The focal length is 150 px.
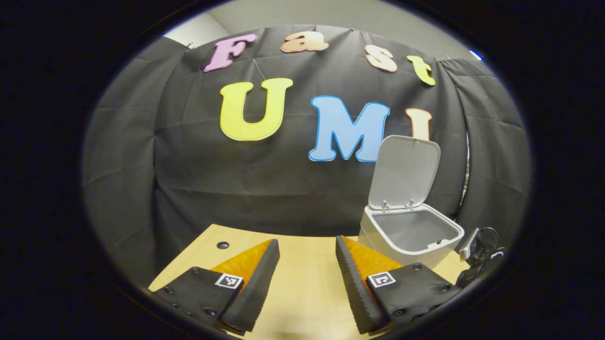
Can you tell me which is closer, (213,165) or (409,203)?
(409,203)

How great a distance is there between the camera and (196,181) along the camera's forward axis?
648 mm

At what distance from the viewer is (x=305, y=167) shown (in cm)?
65.7

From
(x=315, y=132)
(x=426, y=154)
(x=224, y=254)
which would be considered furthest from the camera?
(x=315, y=132)

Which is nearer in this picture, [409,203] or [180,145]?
[409,203]

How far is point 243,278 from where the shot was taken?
0.224 ft

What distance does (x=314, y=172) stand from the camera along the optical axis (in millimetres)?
661

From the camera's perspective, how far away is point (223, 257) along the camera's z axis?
1.462 feet

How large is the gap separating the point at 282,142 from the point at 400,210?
538 mm

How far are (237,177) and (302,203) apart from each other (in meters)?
0.334

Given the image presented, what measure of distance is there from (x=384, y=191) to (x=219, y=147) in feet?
2.281

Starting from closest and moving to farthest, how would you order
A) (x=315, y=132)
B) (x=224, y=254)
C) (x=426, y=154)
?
(x=426, y=154) < (x=224, y=254) < (x=315, y=132)

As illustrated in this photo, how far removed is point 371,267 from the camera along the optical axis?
0.249 feet

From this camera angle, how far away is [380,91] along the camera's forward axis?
1.939ft

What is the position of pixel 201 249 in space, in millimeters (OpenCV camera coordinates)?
(-430, 356, 456)

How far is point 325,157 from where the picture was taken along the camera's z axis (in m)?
0.639

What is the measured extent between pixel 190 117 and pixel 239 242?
75.4 cm

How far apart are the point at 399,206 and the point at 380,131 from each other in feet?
1.423

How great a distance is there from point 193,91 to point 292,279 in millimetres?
1104

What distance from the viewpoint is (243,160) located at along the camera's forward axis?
64.4 centimetres

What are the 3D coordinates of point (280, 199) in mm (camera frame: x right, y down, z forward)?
(-105, 131, 679)

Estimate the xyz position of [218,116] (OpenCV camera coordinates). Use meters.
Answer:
(-0.406, -0.320, 0.596)

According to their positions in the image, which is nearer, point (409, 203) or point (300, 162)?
point (409, 203)
